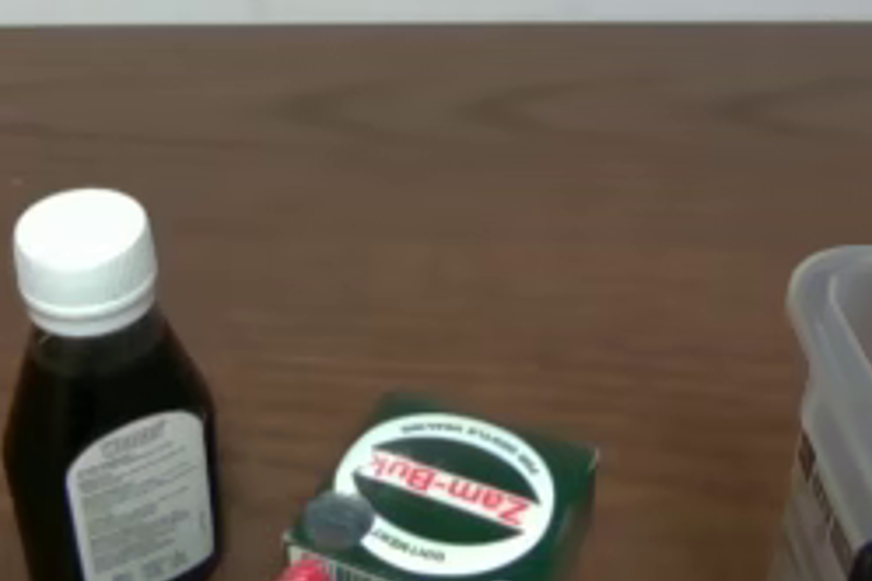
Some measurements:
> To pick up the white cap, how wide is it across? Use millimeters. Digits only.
29
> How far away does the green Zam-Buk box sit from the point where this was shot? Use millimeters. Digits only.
282
